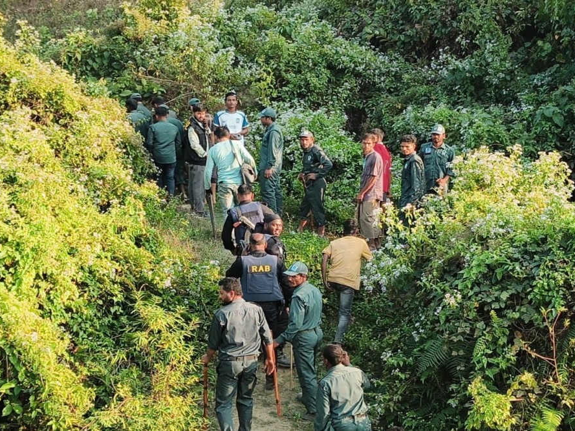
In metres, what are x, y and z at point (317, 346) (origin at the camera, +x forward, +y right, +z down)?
(8.09, 0.32, 1.41)

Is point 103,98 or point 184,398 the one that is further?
point 103,98

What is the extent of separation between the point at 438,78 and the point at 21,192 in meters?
10.9

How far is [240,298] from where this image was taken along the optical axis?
7.57m

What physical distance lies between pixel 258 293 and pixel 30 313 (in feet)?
8.09

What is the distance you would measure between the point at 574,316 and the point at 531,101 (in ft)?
25.2

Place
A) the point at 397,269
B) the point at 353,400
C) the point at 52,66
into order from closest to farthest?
the point at 353,400 < the point at 397,269 < the point at 52,66

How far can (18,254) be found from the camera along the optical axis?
7.41 meters

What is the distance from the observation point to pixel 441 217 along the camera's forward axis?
9.28m

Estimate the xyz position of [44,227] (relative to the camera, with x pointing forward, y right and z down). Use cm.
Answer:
(767, -248, 12)

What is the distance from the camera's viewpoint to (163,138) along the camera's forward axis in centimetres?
1201

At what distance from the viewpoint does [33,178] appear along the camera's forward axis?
7961 millimetres

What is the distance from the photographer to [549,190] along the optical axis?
864 cm

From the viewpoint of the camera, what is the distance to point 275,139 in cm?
1148

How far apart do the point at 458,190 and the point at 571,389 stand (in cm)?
299

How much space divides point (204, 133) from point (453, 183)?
442cm

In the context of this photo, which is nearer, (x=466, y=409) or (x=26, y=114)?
(x=466, y=409)

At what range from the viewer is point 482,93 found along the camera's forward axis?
15.6m

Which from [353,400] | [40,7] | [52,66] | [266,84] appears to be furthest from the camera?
[40,7]

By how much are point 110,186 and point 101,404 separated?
3.18 metres

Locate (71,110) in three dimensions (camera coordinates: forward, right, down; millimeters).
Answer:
(10570, -3043, -1485)

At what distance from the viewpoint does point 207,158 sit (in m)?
11.2

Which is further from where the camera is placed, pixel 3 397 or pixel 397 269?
pixel 397 269
